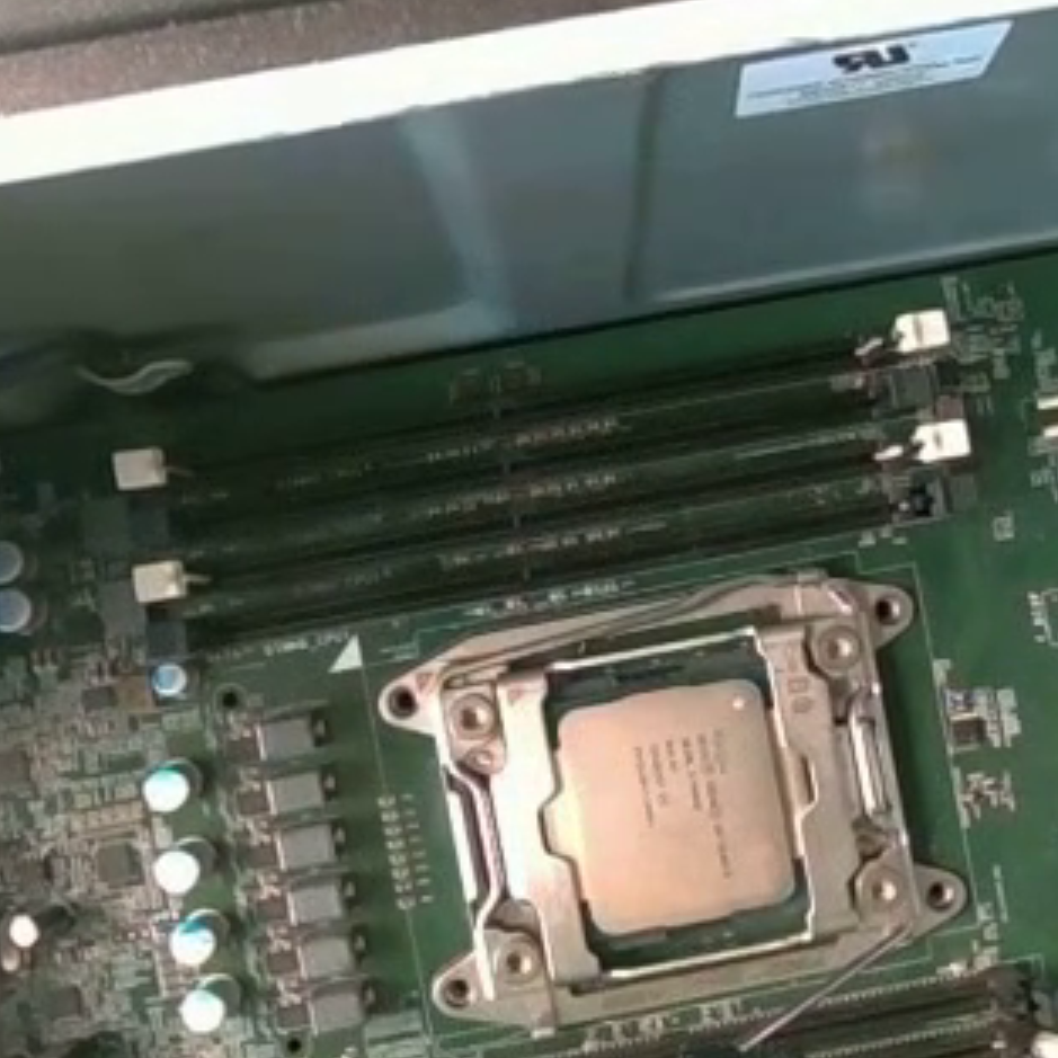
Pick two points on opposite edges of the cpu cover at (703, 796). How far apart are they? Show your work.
True span: about 8.3 cm
Edges: (454, 841), (893, 762)
Span in pixels = sqrt((893 - 454)^2 + (841 - 762)^2) = 446 px
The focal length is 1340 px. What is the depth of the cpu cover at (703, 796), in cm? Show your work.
Distance from the camera = focal length * true span / span in pixels = 1340 * 8.3 / 446 = 24.9 cm
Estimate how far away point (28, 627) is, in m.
0.245
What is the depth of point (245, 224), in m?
0.174
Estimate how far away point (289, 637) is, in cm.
25.1
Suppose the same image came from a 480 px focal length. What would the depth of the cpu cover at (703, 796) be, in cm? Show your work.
Distance from the camera = focal length * true span / span in pixels = 480 * 8.3 / 446 = 8.9 cm
